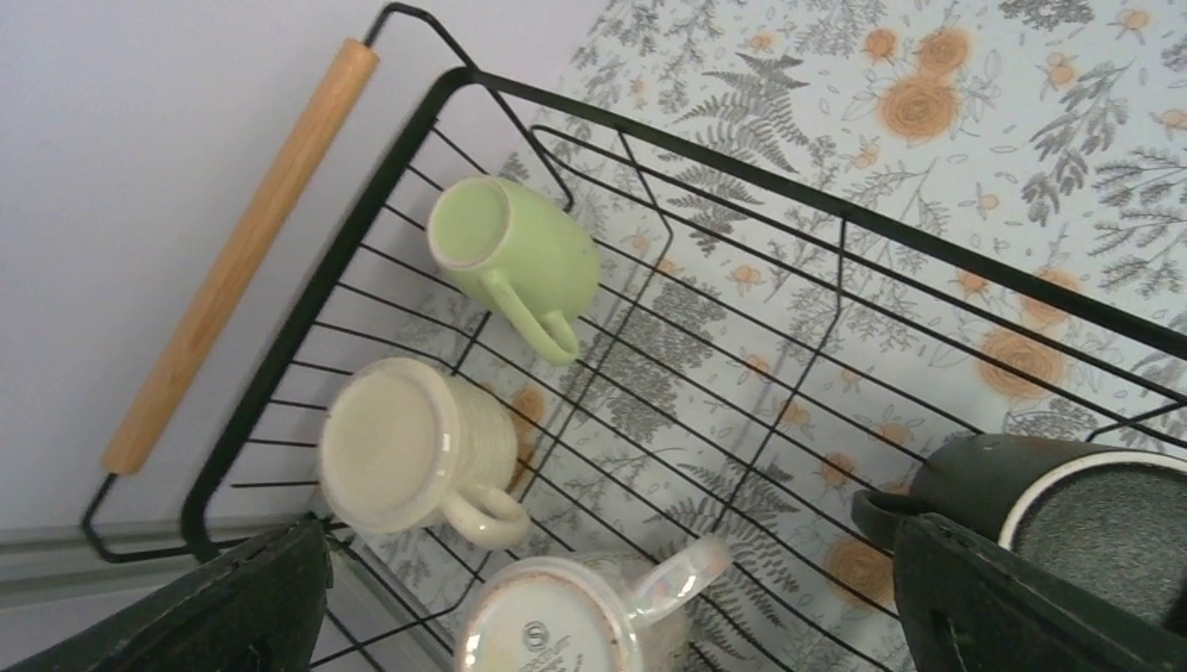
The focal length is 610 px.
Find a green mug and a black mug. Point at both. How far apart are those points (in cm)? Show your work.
Green mug: pixel (513, 251), depth ~ 33.8 cm
Black mug: pixel (1077, 504), depth ~ 19.7 cm
Gap across the image ~ 22.8 cm
Depth gap = 33.8 - 19.7 = 14.1 cm
Distance = sqrt(gap across the image**2 + depth gap**2) = sqrt(22.8**2 + 14.1**2) = 26.8 cm
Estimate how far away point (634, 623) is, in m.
0.26
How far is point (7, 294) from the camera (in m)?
0.28
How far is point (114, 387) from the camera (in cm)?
34.2
